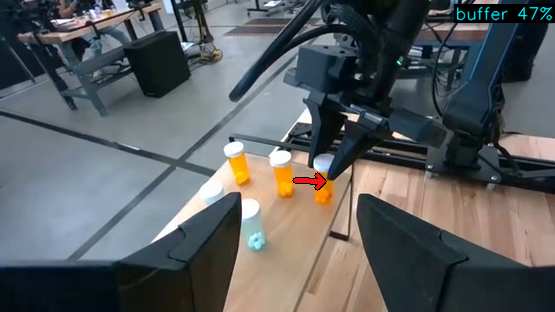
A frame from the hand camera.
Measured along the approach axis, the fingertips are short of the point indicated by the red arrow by 20.3 cm.
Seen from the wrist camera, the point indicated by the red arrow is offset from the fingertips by 4.0 cm to the right.
